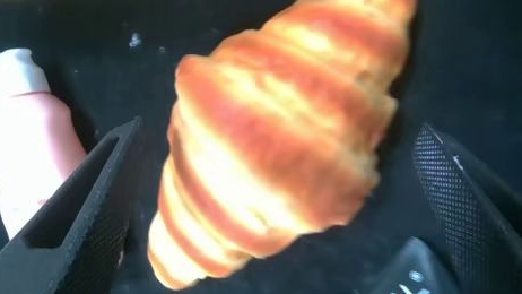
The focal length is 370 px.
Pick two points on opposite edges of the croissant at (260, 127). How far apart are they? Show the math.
Real size ≈ 7.2 cm
Endpoints: (172, 113), (376, 146)
Apparent size = √((376 − 172)² + (146 − 113)²) = 207 px
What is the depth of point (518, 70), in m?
0.13
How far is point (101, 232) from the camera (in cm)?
8.9
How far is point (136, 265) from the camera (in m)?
0.20
